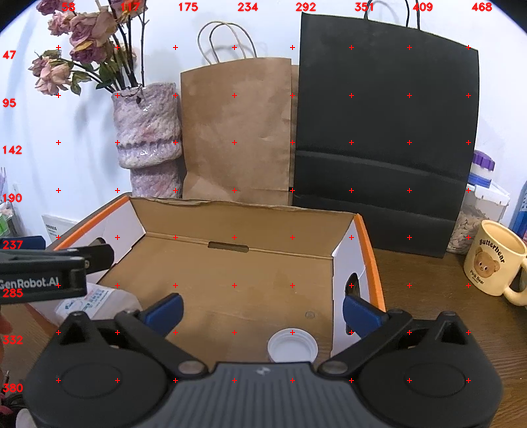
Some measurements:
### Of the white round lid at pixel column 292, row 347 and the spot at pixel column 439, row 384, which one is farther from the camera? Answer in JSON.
{"answer": "white round lid at pixel column 292, row 347"}

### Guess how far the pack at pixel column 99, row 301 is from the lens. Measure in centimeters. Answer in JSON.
{"answer_cm": 18.3}

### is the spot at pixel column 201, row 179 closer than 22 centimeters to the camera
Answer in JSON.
{"answer": false}

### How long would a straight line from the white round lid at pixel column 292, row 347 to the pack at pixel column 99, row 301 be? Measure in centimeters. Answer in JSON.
{"answer_cm": 17.8}

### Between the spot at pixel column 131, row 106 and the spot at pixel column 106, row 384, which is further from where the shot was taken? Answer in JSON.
{"answer": "spot at pixel column 131, row 106"}

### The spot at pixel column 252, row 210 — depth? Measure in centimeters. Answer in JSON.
{"answer_cm": 29.9}

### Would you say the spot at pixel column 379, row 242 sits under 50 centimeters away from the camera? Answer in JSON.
{"answer": true}

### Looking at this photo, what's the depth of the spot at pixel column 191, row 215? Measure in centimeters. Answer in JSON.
{"answer_cm": 32.4}

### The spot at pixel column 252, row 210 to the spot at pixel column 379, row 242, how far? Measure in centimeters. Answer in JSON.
{"answer_cm": 19.1}

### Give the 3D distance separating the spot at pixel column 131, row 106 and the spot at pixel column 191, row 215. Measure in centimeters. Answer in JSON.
{"answer_cm": 22.1}

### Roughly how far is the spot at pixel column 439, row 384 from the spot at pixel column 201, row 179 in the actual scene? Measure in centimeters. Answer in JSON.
{"answer_cm": 44.3}

